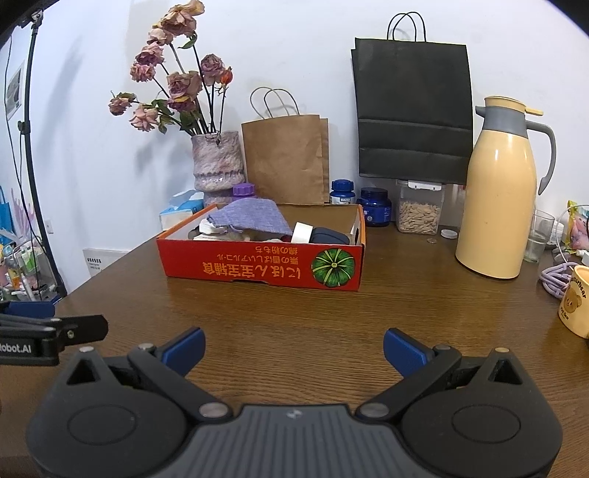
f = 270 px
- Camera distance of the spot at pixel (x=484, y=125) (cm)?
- 34.1 cm.
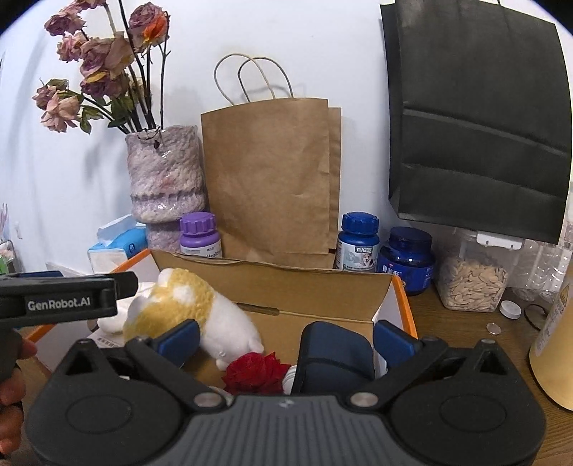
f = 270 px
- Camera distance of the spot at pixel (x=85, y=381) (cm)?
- 5.1 cm.
